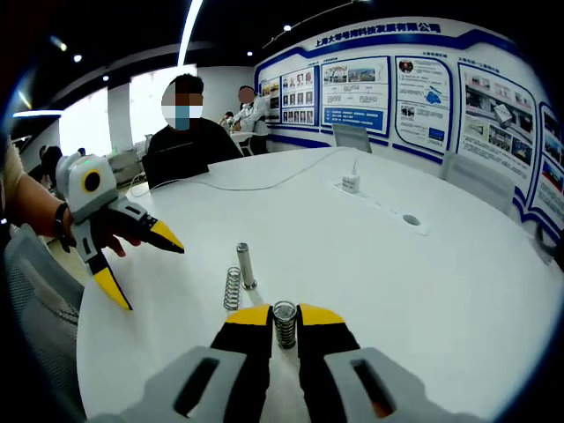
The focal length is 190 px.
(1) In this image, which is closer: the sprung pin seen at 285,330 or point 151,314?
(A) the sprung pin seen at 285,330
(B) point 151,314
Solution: (A)
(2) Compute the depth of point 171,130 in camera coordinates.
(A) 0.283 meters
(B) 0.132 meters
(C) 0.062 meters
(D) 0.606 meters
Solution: (D)
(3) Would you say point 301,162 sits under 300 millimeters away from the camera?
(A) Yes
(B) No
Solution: (B)
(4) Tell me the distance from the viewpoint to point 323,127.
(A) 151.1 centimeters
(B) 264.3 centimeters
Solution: (B)
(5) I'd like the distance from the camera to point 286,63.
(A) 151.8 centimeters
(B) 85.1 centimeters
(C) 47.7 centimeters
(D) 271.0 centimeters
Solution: (D)
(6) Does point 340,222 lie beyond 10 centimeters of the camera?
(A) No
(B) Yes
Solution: (B)
